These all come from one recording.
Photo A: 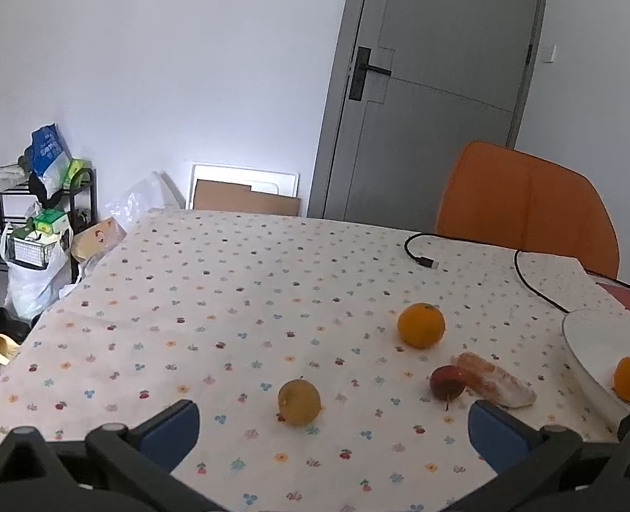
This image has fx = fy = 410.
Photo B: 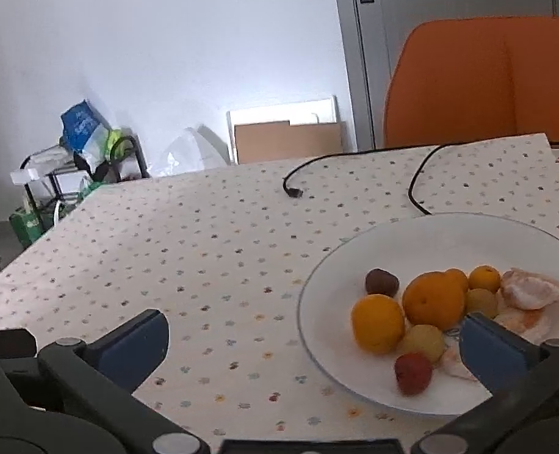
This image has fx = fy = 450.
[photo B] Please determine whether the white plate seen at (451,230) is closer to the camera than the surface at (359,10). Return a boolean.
true
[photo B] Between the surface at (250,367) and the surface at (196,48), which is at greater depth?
surface at (196,48)
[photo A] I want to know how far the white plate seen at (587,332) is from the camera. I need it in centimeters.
34.4
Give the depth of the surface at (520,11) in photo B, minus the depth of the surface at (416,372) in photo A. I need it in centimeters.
112.0
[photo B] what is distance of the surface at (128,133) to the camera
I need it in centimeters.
204.3
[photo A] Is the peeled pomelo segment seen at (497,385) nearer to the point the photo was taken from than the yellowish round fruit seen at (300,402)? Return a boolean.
false
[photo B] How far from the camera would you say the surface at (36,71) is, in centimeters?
198.3
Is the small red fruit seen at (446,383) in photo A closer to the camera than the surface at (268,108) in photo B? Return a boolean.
true
